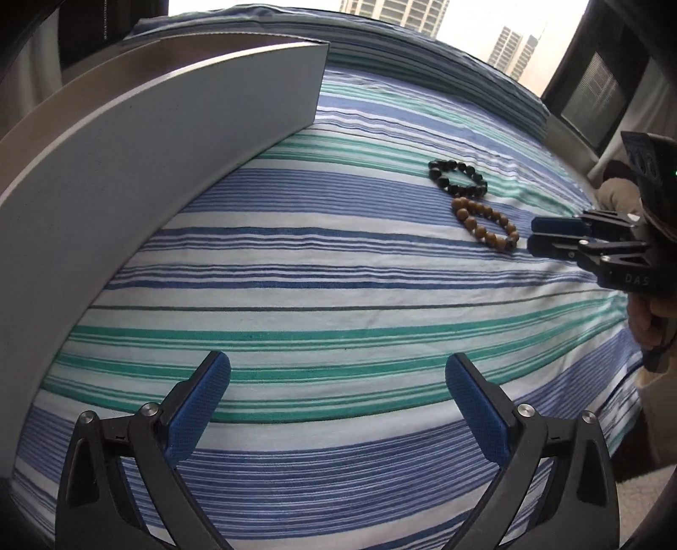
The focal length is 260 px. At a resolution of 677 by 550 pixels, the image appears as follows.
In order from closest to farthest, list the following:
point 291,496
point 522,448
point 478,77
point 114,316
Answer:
point 522,448
point 291,496
point 114,316
point 478,77

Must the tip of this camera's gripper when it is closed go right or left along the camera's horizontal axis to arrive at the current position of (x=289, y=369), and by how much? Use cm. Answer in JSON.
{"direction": "left", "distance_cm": 2.4}

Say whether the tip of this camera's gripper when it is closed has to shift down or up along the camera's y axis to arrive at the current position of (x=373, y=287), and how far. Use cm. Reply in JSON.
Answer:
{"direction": "up", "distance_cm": 3.0}

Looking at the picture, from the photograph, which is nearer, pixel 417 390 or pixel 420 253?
pixel 417 390

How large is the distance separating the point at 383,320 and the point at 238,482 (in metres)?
0.120

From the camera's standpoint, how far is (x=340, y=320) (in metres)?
0.144

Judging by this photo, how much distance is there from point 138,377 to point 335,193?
18.5 cm

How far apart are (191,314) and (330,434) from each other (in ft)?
0.316

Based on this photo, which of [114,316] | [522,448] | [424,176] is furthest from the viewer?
[424,176]

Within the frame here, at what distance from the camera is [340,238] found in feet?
0.571

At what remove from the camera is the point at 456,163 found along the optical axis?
257 mm

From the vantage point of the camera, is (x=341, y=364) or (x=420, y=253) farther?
(x=420, y=253)

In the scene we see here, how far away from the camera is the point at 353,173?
21.5 cm

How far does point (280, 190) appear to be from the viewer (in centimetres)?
18.7

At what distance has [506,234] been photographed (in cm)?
22.2

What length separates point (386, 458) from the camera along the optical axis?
0.110 m

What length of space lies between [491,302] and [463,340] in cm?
4.6

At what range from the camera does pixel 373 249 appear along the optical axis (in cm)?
17.5

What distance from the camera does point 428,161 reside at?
25.7cm

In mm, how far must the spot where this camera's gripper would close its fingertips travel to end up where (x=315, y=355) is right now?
12

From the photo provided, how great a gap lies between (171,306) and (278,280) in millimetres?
66

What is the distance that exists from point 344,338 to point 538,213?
330 millimetres

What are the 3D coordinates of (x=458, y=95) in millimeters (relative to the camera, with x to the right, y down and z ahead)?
(300, -453, 472)

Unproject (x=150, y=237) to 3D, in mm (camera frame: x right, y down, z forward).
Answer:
(-126, -29, 143)

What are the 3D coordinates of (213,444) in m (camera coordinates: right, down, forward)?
(-0.059, 0.079, 0.097)

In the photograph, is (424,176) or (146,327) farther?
(424,176)

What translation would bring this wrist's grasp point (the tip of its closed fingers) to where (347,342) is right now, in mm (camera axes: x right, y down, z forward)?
(6, -1, 8)
